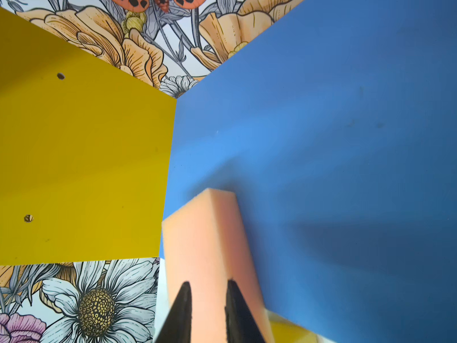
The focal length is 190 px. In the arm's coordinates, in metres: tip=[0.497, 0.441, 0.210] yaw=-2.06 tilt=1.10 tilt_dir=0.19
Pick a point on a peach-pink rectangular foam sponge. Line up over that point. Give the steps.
Peach-pink rectangular foam sponge: pixel (206, 249)
Spot straight below the gripper: (256, 281)
Gap right in the image ≈ -0.020 m
Gap up in the image ≈ 0.018 m
Image right, in the arm's axes = (cos(yaw), sin(yaw)) = (cos(-2.06), sin(-2.06)) = (-0.470, -0.883)
Image up, in the arm's axes = (-sin(yaw), cos(yaw)) = (0.883, -0.470)
Move = gap right * image right + gap up * image up = -0.020 * (-0.470, -0.883) + 0.018 * (0.883, -0.470) = (0.025, 0.009) m
Target = tip + move = (0.497, 0.441) + (0.025, 0.009) = (0.522, 0.450) m
Distance to move = sqrt(0.025^2 + 0.009^2) = 0.027 m
Lined up already (within 0.02 m)? 0.027 >= 0.02, so no
